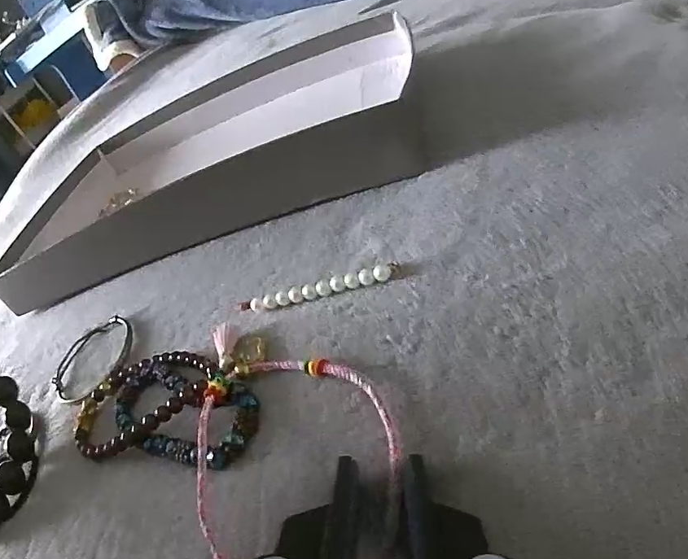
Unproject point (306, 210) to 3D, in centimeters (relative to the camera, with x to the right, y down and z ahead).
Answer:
(-1.7, -3.2, 23.0)

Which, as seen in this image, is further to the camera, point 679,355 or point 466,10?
point 466,10

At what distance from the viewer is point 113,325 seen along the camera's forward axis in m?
0.23

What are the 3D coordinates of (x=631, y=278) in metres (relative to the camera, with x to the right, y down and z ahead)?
(0.083, -0.003, 0.129)

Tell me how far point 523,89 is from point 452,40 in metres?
0.14

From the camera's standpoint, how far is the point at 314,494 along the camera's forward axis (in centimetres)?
12.1

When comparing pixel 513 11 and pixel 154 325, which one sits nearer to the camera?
pixel 154 325

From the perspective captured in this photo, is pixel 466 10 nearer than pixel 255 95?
No

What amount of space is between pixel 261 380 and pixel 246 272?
0.07 metres

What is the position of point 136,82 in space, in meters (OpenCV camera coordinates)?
(-0.391, -0.383, 0.843)

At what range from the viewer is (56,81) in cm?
187.1

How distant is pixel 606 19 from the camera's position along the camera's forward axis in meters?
0.29

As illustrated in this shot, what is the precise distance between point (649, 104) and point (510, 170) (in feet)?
0.27

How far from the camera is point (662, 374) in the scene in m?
0.10

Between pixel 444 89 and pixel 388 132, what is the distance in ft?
0.33

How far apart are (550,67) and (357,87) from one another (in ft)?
0.42

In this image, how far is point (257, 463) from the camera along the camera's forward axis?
0.445 feet

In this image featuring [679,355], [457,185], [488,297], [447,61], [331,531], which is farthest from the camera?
[447,61]

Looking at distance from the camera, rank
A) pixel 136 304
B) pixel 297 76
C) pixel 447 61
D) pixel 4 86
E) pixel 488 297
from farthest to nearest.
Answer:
pixel 4 86
pixel 297 76
pixel 447 61
pixel 136 304
pixel 488 297

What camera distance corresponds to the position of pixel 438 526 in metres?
0.08

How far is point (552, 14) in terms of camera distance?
13.37 inches

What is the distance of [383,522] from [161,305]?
0.516ft

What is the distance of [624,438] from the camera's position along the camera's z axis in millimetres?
97
